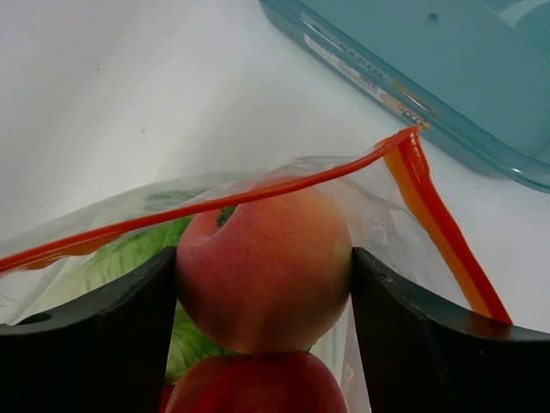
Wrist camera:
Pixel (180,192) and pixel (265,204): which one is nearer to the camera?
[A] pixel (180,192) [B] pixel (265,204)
B

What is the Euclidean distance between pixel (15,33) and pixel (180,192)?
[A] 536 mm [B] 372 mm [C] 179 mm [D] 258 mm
D

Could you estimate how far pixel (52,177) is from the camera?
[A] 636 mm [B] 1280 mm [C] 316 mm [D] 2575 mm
C

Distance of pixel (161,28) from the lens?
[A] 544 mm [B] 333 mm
B

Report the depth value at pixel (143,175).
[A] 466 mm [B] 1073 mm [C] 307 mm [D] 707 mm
C

